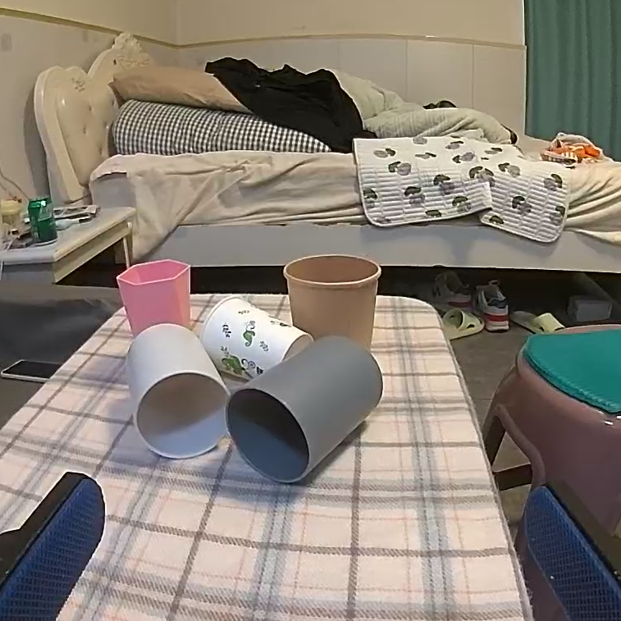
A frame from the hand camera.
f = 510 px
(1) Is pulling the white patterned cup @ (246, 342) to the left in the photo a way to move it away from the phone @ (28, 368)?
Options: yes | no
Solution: no
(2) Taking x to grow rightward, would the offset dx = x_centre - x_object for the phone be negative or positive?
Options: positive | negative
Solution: positive
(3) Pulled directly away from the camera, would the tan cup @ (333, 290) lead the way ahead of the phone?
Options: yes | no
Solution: no
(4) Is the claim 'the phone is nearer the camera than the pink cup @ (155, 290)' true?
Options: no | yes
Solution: no
